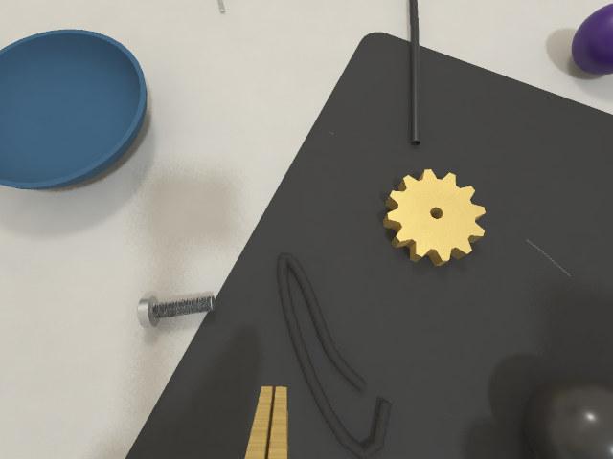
Question: Would you say the bowl near (66, 107) or the gear near (441, 207) is farther from the camera?
Answer: the bowl

Question: What distance separates the ball near (595, 42) from the camera? Give it in mm.
Answer: approximately 210 millimeters

Question: Which object lies further away from the lens, the bolt near (158, 310) or point (521, 206)?
Answer: point (521, 206)

Question: Point (4, 446) — depth? Give it in mm.
Answer: approximately 166 millimeters

Question: Depth estimate for point (514, 216), please. Give it in mm.
Answer: approximately 202 millimeters

Question: Which object, point (459, 422) or point (109, 77), has more distance to the camera?
Answer: point (109, 77)

Question: Camera-to-point (557, 295) range? Give it in mm.
Answer: approximately 187 millimeters

Question: depth of point (2, 39)
Give it in mm.
Answer: approximately 245 millimeters

